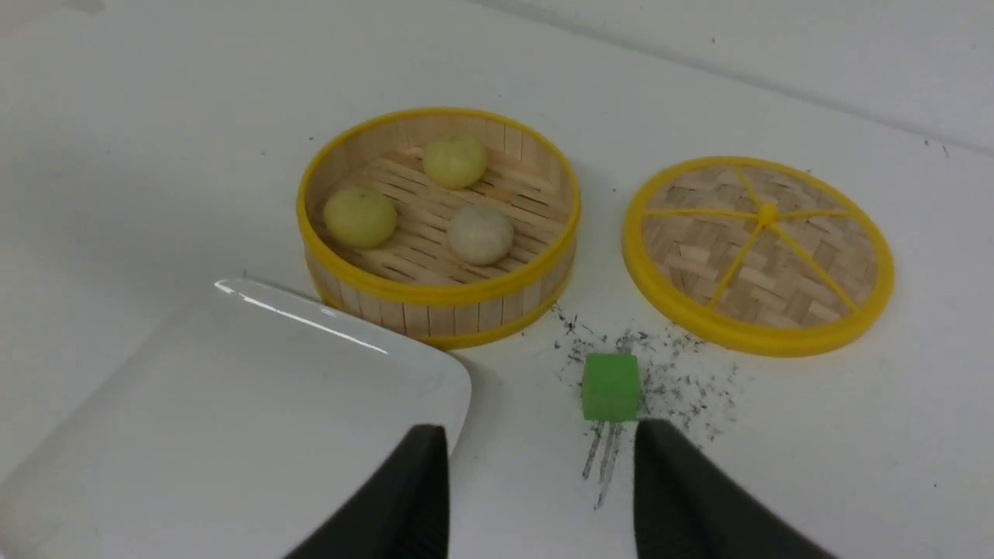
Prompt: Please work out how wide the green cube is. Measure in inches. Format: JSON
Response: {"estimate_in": 1.6}

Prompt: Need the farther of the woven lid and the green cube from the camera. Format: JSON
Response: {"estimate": "woven lid"}

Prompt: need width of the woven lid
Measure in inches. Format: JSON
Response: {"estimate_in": 8.5}

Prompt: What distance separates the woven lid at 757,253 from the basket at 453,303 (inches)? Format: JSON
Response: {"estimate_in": 9.8}

